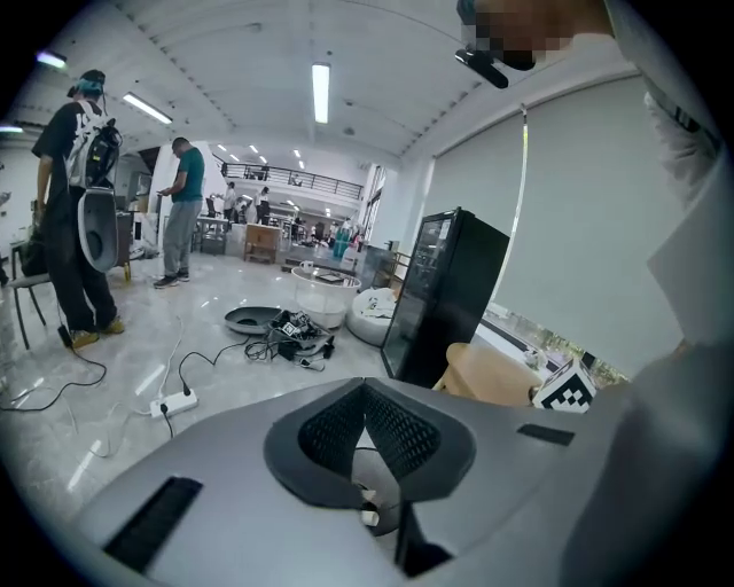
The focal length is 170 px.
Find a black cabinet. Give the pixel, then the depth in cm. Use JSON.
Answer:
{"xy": [442, 297], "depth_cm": 81.2}

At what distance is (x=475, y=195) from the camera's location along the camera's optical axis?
1515 millimetres

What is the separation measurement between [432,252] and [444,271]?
142 mm

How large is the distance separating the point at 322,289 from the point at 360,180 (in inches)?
256.60

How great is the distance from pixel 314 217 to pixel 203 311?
6.124 m

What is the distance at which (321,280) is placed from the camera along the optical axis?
4.302 ft

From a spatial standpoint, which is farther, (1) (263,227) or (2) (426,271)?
(1) (263,227)

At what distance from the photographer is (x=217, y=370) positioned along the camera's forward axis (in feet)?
2.400

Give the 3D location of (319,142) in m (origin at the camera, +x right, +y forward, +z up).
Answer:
(-0.877, 2.780, 3.102)

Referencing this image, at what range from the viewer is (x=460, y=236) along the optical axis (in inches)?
28.54

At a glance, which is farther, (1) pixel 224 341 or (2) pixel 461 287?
(1) pixel 224 341

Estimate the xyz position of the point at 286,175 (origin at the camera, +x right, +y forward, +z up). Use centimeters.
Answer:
(-281.6, 533.3, 441.7)

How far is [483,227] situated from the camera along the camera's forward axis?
2.363 feet

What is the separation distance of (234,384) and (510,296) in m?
1.864

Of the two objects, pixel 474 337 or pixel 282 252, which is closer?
pixel 474 337

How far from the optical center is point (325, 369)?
1.015 metres

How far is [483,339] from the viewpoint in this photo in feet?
3.495

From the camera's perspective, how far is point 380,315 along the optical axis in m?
1.472
